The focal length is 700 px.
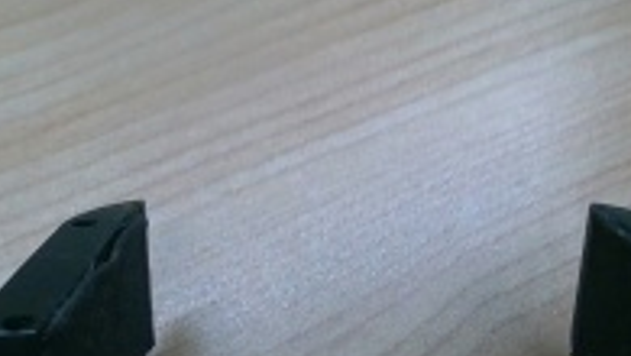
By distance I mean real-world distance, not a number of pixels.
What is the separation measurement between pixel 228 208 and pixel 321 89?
3.1 centimetres

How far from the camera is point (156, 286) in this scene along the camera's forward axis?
0.114 metres

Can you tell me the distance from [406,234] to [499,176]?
2.1 cm

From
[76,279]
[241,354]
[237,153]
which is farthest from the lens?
[237,153]

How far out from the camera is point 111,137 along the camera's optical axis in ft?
0.424

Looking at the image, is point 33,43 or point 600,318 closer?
point 600,318

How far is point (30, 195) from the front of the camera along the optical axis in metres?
0.122

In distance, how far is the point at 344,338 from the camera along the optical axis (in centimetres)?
10.9

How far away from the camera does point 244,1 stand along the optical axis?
14.8 centimetres

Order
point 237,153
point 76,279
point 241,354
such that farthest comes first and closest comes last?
point 237,153, point 241,354, point 76,279

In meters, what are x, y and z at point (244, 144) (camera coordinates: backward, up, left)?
(-0.129, 0.006, 0.013)

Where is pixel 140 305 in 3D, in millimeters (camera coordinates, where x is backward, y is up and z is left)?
(-89, -16, 22)

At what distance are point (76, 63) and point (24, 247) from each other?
4.1 cm

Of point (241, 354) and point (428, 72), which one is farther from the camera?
point (428, 72)

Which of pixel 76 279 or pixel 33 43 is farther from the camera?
pixel 33 43

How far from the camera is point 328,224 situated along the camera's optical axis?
0.120 meters

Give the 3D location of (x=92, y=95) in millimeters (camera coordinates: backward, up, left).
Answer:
(-134, 16, 43)

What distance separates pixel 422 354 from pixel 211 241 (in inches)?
1.54

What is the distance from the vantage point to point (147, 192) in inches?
4.84

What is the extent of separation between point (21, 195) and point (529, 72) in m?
0.098

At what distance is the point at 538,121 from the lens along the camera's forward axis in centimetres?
13.2

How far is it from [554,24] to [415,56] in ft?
0.100

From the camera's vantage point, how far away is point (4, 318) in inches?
2.54
